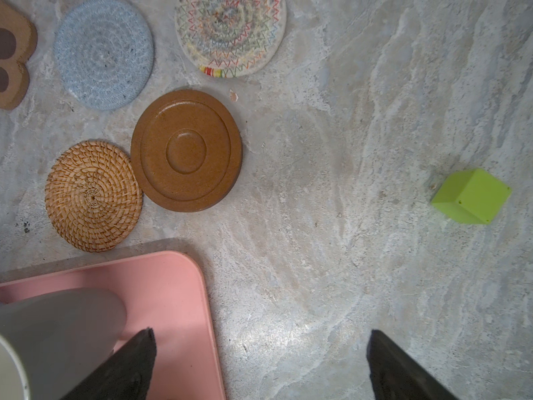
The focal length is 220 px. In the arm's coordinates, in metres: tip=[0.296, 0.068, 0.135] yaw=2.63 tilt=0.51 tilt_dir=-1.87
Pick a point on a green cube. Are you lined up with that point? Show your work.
Green cube: pixel (471, 197)
Going straight down, the gripper lands at: (273, 272)
Offset right in the picture ~ 0.151 m
Offset up in the picture ~ 0.065 m
Picture right, in the arm's axes = (cos(yaw), sin(yaw)) = (cos(2.63), sin(2.63)) = (-0.872, 0.490)
Picture up, in the arm's axes = (-sin(yaw), cos(yaw)) = (-0.490, -0.872)
Move = offset right * picture right + offset up * picture up = 0.151 * (-0.872, 0.490) + 0.065 * (-0.490, -0.872) = (-0.164, 0.017) m
Target = tip + move = (0.296, 0.068) + (-0.164, 0.017) = (0.132, 0.085) m
Length of the move = sqrt((-0.164)**2 + 0.017**2) = 0.165 m
Lined up (within 0.02 m)? 0.165 >= 0.02, so no
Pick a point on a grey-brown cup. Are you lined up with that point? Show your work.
Grey-brown cup: pixel (34, 332)
Going straight down, the gripper lands at: (273, 272)
Offset right in the picture ~ -0.152 m
Offset up in the picture ~ -0.022 m
Picture right, in the arm's axes = (cos(yaw), sin(yaw)) = (cos(2.63), sin(2.63)) = (-0.872, 0.490)
Picture up, in the arm's axes = (-sin(yaw), cos(yaw)) = (-0.490, -0.872)
Move = offset right * picture right + offset up * picture up = -0.152 * (-0.872, 0.490) + (-0.022) * (-0.490, -0.872) = (0.143, -0.055) m
Target = tip + move = (0.296, 0.068) + (0.143, -0.055) = (0.439, 0.013) m
Length of the move = sqrt(0.143**2 + (-0.055)**2) = 0.153 m
Lined up (within 0.02 m)? 0.153 >= 0.02, so no
